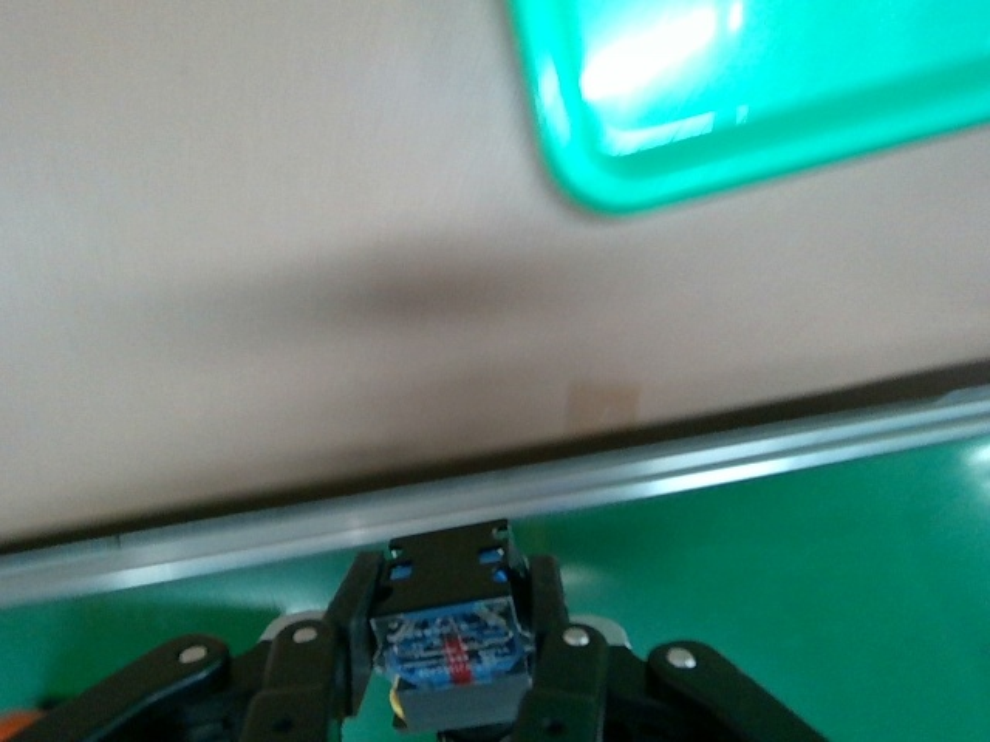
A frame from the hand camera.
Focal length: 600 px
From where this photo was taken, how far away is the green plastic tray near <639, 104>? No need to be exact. 21 centimeters
